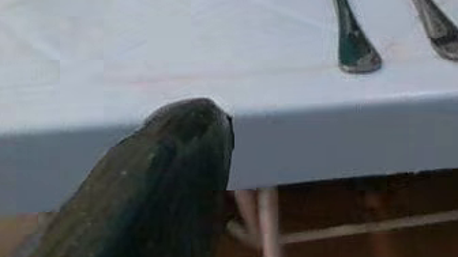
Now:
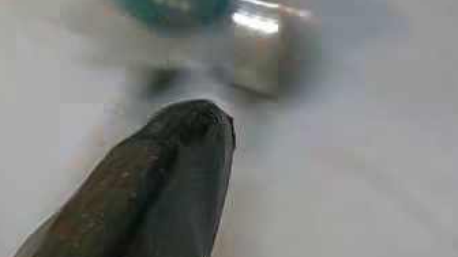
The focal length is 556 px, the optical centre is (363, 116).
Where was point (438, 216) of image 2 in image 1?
out of view
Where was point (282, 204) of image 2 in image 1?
out of view
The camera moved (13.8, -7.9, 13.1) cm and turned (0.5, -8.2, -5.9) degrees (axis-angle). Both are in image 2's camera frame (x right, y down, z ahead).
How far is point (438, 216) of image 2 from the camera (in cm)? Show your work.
In image 1: out of view, so can't triangulate
Depth by eye ≈ 17.6 cm
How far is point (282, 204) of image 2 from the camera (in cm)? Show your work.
In image 1: out of view, so can't triangulate
Depth by eye ≈ 17.9 cm
